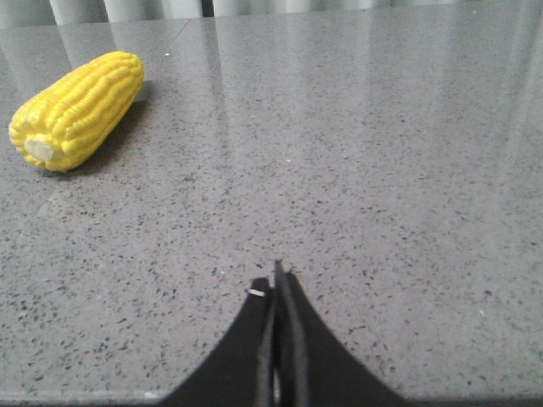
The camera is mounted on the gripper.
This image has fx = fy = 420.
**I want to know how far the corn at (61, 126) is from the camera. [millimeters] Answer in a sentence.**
The camera sees the corn at (61, 126) at a depth of 259 millimeters.

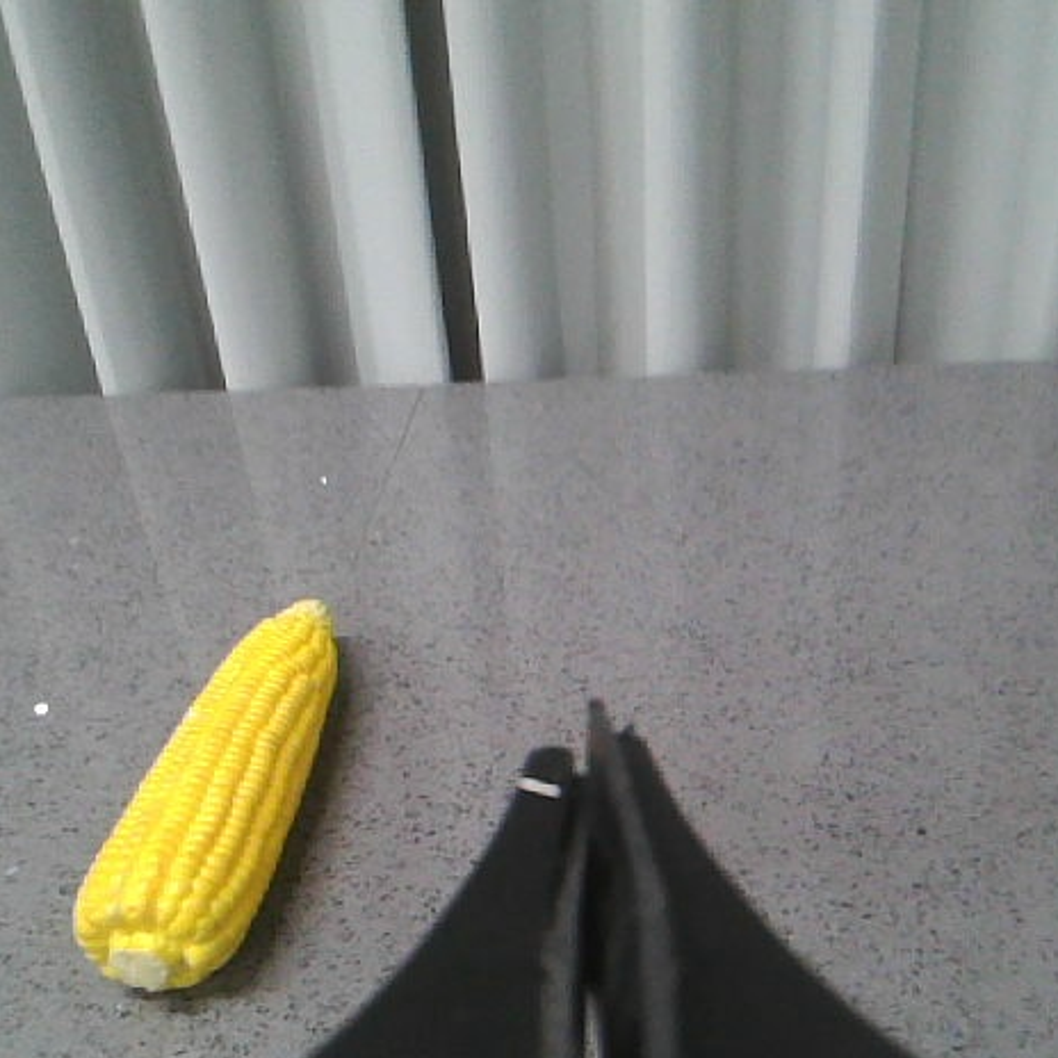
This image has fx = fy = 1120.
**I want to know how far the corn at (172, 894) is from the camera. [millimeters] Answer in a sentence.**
The camera sees the corn at (172, 894) at a depth of 328 millimeters.

